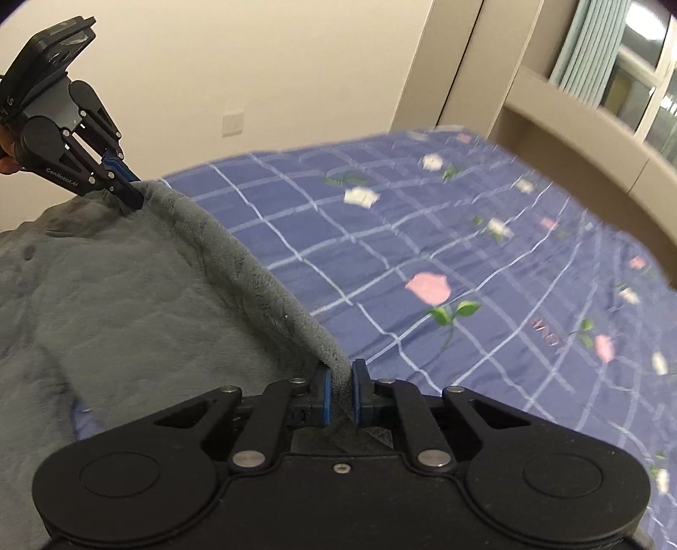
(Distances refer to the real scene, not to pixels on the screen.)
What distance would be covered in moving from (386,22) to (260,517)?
5.529 feet

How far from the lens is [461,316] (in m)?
0.298

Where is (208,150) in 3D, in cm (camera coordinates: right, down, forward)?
(-53.7, -55.8, 107.8)

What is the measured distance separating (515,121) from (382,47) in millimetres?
765

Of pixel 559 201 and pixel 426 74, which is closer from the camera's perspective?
pixel 559 201

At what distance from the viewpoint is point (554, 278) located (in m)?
0.402

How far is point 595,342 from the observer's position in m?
0.332

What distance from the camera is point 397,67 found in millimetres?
1339

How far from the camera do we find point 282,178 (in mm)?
389

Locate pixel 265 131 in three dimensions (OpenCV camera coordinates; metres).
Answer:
(-0.334, -0.684, 1.194)

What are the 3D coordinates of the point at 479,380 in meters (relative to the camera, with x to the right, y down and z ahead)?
(0.118, 0.078, 0.253)

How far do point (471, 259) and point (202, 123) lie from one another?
43.00 inches

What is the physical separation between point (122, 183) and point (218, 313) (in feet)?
0.659

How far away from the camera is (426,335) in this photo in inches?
10.70

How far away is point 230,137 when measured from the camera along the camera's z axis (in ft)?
3.615

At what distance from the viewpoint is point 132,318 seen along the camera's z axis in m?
0.175

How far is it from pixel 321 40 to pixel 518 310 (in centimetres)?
129.1

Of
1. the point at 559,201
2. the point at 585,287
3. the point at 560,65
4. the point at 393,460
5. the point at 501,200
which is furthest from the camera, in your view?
the point at 560,65

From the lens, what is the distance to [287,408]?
82 mm

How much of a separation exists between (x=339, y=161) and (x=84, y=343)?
42.1cm

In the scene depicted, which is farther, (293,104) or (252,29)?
(293,104)

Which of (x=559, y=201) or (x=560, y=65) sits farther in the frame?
(x=560, y=65)

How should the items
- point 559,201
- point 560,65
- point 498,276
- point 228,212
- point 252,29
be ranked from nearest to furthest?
point 228,212
point 498,276
point 559,201
point 252,29
point 560,65
